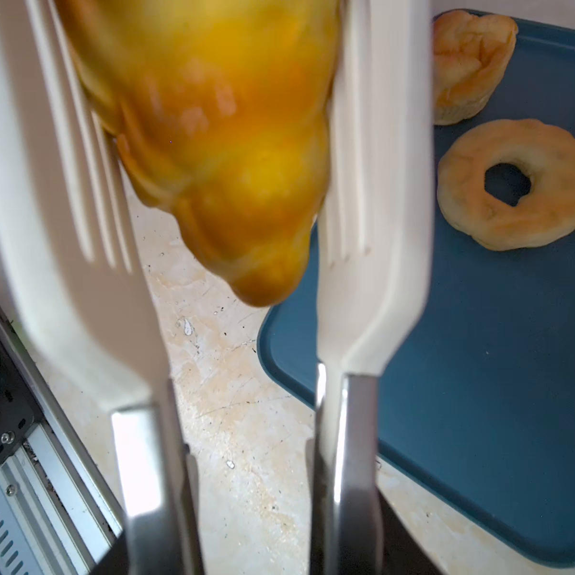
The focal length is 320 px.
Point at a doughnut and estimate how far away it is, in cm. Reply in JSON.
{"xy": [531, 144], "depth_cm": 25.4}
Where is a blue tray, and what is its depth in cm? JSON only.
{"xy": [528, 382], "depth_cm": 24.4}
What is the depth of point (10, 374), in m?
0.359
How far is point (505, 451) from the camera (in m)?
0.239
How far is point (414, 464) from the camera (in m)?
0.253
